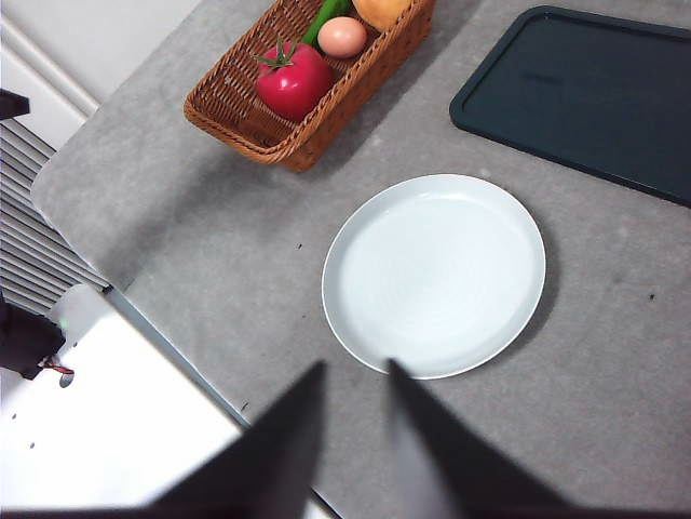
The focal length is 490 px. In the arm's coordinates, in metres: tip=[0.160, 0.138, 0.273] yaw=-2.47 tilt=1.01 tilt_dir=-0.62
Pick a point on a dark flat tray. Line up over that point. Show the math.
Dark flat tray: pixel (583, 91)
Going straight down, the gripper lands at: (506, 501)
Offset right in the image ~ 0.122 m
Offset up in the image ~ 0.326 m
Image right, in the arm's axes = (cos(yaw), sin(yaw)) = (cos(-2.47), sin(-2.47)) = (-0.783, -0.622)
Image up, in the arm's axes = (-sin(yaw), cos(yaw)) = (0.622, -0.783)
Move = offset right * image right + offset up * image up = 0.122 * (-0.783, -0.622) + 0.326 * (0.622, -0.783) = (0.107, -0.331) m
Goal = tip + move = (0.160, 0.138) + (0.107, -0.331) = (0.267, -0.193) m
Length of the move = sqrt(0.107**2 + (-0.331)**2) = 0.348 m
Lined up before the move (within 0.02 m)? 0.348 >= 0.02, so no
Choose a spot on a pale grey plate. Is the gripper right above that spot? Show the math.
Pale grey plate: pixel (432, 271)
Going straight down, the gripper lands at: (506, 501)
Offset right in the image ~ -0.031 m
Offset up in the image ~ 0.174 m
Image right, in the arm's axes = (cos(yaw), sin(yaw)) = (cos(-2.47), sin(-2.47)) = (-0.783, -0.622)
Image up, in the arm's axes = (-sin(yaw), cos(yaw)) = (0.622, -0.783)
Move = offset right * image right + offset up * image up = -0.031 * (-0.783, -0.622) + 0.174 * (0.622, -0.783) = (0.133, -0.117) m
Goal = tip + move = (0.160, 0.138) + (0.133, -0.117) = (0.293, 0.021) m
Length of the move = sqrt(0.133**2 + (-0.117)**2) = 0.177 m
Lined up (within 0.02 m)? 0.177 >= 0.02, so no
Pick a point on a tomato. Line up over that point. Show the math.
Tomato: pixel (294, 79)
Going straight down, the gripper lands at: (506, 501)
Offset right in the image ~ -0.135 m
Offset up in the image ~ 0.375 m
Image right, in the arm's axes = (cos(yaw), sin(yaw)) = (cos(-2.47), sin(-2.47)) = (-0.783, -0.622)
Image up, in the arm's axes = (-sin(yaw), cos(yaw)) = (0.622, -0.783)
Move = offset right * image right + offset up * image up = -0.135 * (-0.783, -0.622) + 0.375 * (0.622, -0.783) = (0.339, -0.210) m
Goal = tip + move = (0.160, 0.138) + (0.339, -0.210) = (0.499, -0.072) m
Length of the move = sqrt(0.339**2 + (-0.210)**2) = 0.399 m
Lined up before the move (within 0.02 m)? 0.399 >= 0.02, so no
